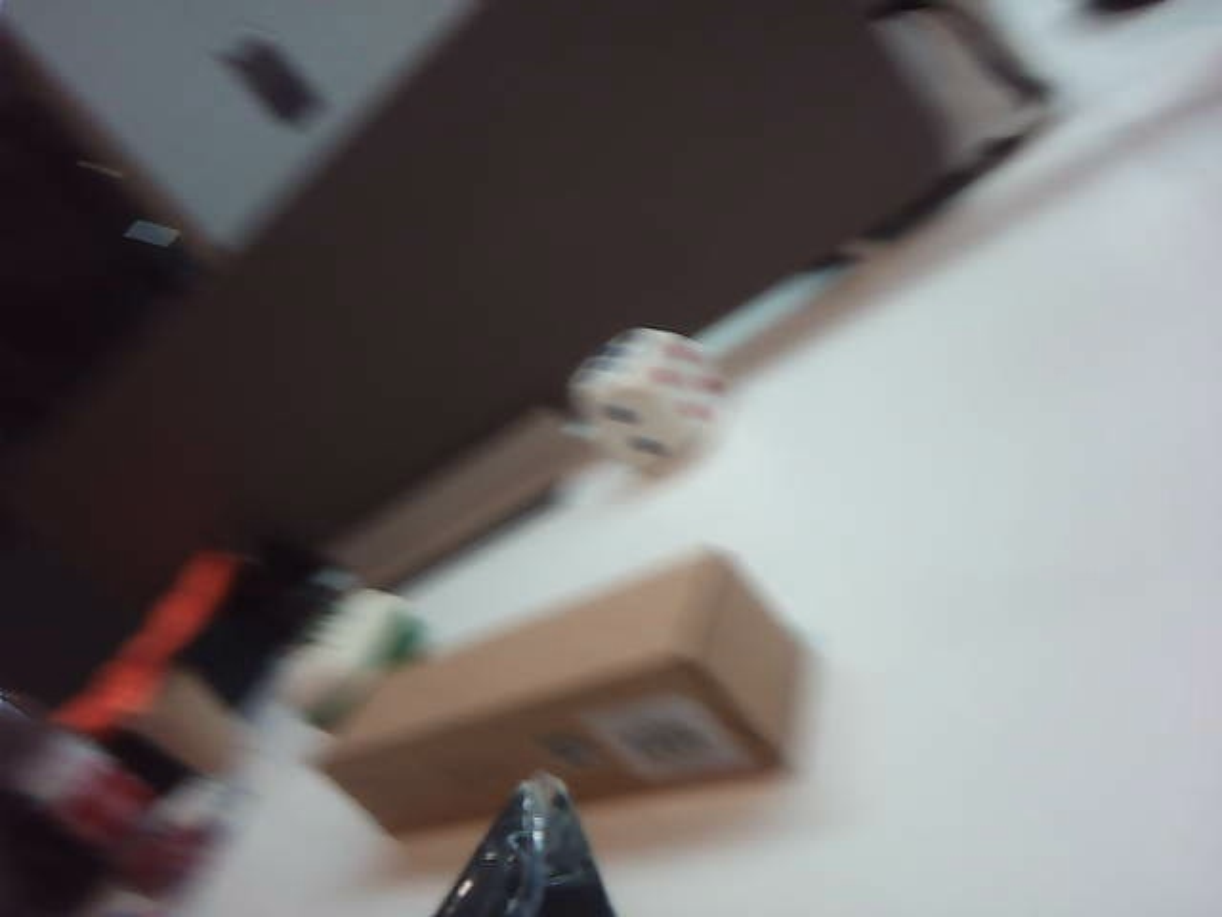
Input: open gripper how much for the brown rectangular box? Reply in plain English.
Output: Width-wise, the brown rectangular box comes in at 8.5 centimetres.
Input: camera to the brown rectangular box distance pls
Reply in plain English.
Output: The brown rectangular box has a depth from the camera of 34.2 centimetres.
